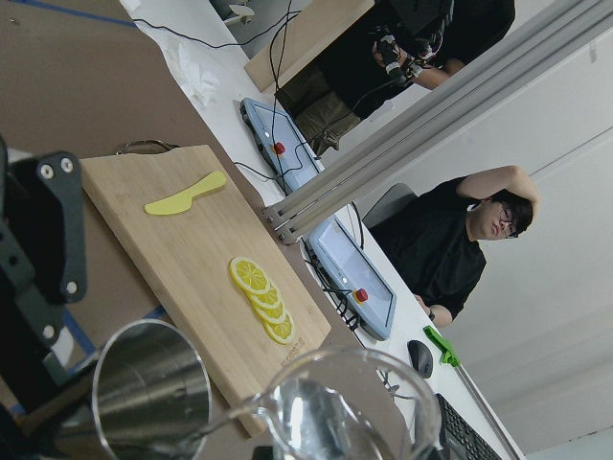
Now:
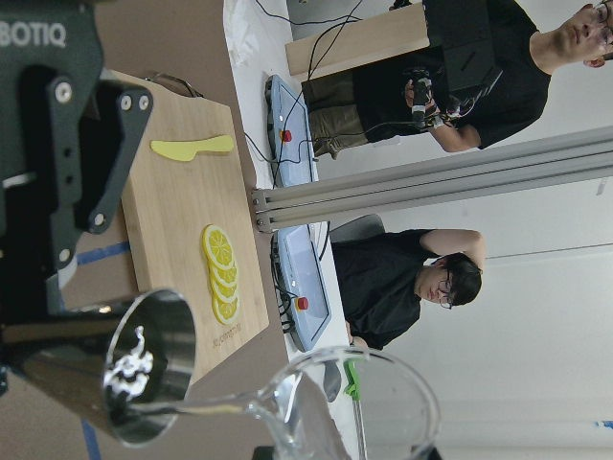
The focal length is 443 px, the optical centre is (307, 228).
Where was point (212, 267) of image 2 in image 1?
[250, 296]
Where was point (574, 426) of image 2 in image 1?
out of view
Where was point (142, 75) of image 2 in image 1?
[112, 152]
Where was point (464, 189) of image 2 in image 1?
[456, 117]
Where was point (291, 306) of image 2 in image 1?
[350, 301]
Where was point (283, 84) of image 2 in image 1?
[255, 103]
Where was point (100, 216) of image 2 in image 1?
[71, 284]
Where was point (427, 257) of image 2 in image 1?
[469, 204]
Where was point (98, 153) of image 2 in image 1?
[40, 231]
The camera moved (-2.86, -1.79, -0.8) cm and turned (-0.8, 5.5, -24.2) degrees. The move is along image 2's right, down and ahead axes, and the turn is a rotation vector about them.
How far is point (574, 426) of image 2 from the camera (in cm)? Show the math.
In image 1: out of view, so can't triangulate
Estimated depth ≈ 215.2 cm
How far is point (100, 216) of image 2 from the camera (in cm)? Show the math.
In image 1: (71, 284)
Lens distortion: small
With the camera's turn undone = (71, 284) rotated by (0.8, -5.5, 24.2) degrees = (13, 164)
Shift in x = 13 − 100 = -87 px
Pixels from centre = 13 − 307 = -294 px
Depth = (focal length × move right − pixels from centre × move ahead) ÷ shift = (443 × (-2.86) − (-294) × (-0.8)) ÷ (-87) = (-1266.98 − 235.2) ÷ (-87) = -1502.18 ÷ (-87) = 17.3 cm
